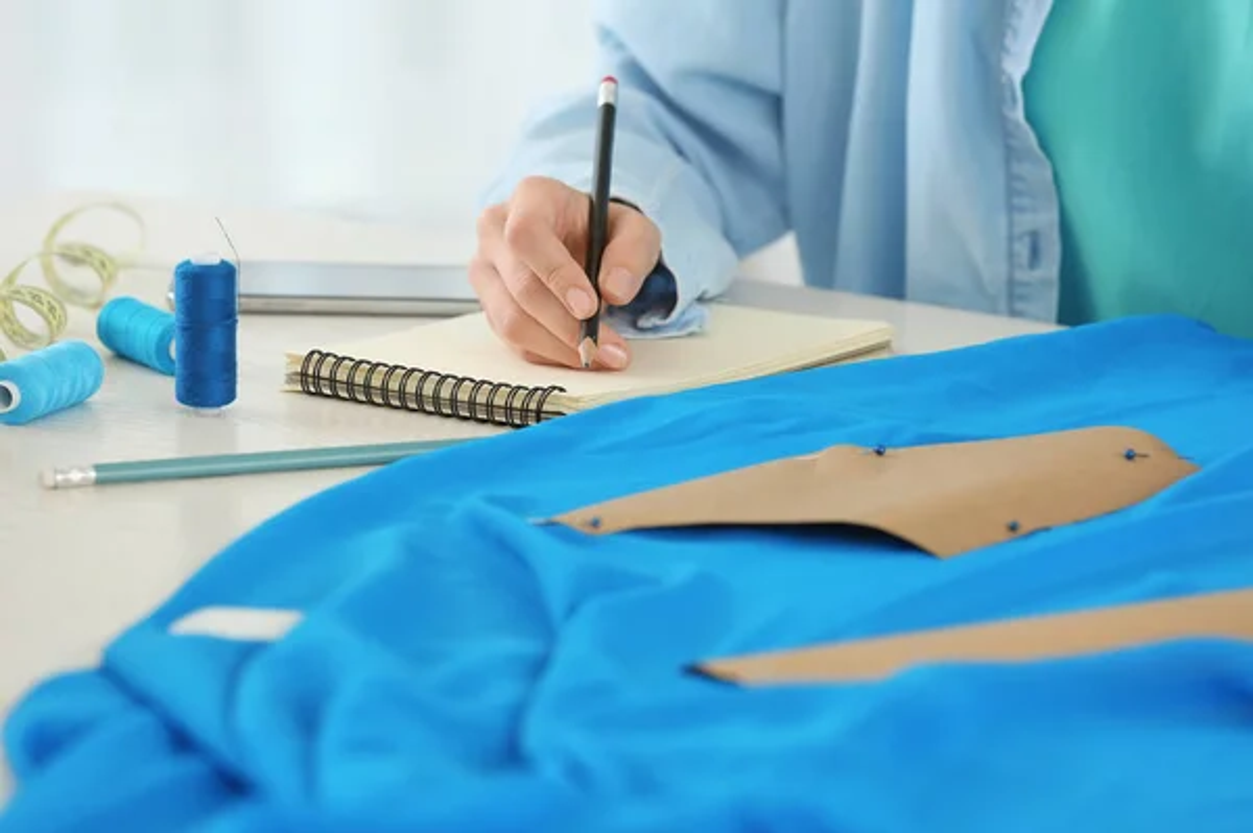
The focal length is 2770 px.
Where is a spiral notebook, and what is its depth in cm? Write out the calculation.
Location: (560, 391)
Endpoints: (285, 383), (890, 341)
Apparent span = sqrt((890 - 285)^2 + (383 - 341)^2) = 606 px
Physical span: about 29.4 cm
Depth = focal length * physical span / apparent span = 2770 * 29.4 / 606 = 134.4 cm
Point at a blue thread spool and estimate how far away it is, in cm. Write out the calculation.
Location: (205, 332)
Endpoints: (205, 255), (205, 410)
Apparent span = 410 - 255 = 155 px
Physical span: about 7.2 cm
Depth = focal length * physical span / apparent span = 2770 * 7.2 / 155 = 128.7 cm
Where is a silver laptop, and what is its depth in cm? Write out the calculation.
Location: (353, 289)
Endpoints: (170, 287), (473, 291)
Apparent span = sqrt((473 - 170)^2 + (291 - 287)^2) = 303 px
Physical span: about 16.8 cm
Depth = focal length * physical span / apparent span = 2770 * 16.8 / 303 = 153.6 cm
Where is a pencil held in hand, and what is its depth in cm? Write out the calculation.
Location: (598, 211)
Endpoints: (587, 366), (608, 78)
Apparent span = sqrt((608 - 587)^2 + (366 - 78)^2) = 289 px
Physical span: about 14.8 cm
Depth = focal length * physical span / apparent span = 2770 * 14.8 / 289 = 141.9 cm
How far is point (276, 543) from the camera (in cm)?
107.0
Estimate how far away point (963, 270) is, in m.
1.727
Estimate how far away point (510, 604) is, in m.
1.028
